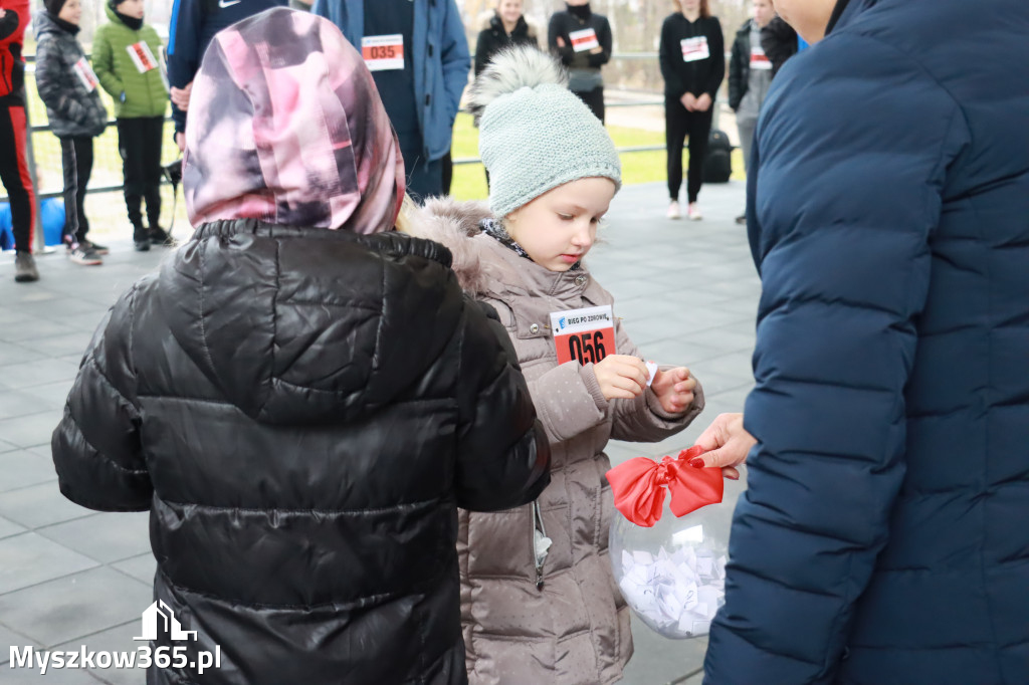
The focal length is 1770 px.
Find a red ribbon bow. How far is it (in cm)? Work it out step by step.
Position in the image: (653, 482)
Edge pixels: (612, 491), (723, 480)
Span in the image = √((723 − 612)² + (491 − 480)²) = 112 px
True span ≈ 19.0 cm
Distance from the camera = focal length × true span / span in the image = 1770 × 19.0 / 112 = 300.3 cm
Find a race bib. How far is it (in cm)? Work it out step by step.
Position in the image: (584, 334)
Edge pixels: (554, 340), (613, 328)
Span in the image = √((613 − 554)² + (340 − 328)²) = 60 px
True span ≈ 11.9 cm
Distance from the camera = focal length × true span / span in the image = 1770 × 11.9 / 60 = 351.1 cm
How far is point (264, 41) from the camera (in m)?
2.731
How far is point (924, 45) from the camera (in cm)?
250.0
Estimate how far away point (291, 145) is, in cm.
270.0
